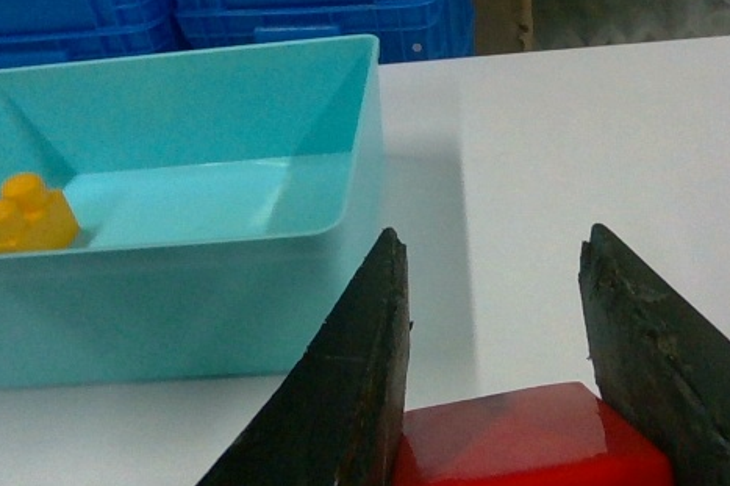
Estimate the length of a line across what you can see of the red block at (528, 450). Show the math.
Actual span ~ 3.1 cm
Endpoints: (399, 450), (658, 450)
Span in pixels = 658 - 399 = 259 px
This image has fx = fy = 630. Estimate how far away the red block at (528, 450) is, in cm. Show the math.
Depth = focal length * actual span / span in pixels = 630 * 3.1 / 259 = 7.5 cm
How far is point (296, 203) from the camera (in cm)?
46.6
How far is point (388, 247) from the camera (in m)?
0.095
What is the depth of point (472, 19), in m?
1.040
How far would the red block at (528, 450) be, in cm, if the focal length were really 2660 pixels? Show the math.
Depth = focal length * actual span / span in pixels = 2660 * 3.1 / 259 = 31.8 cm
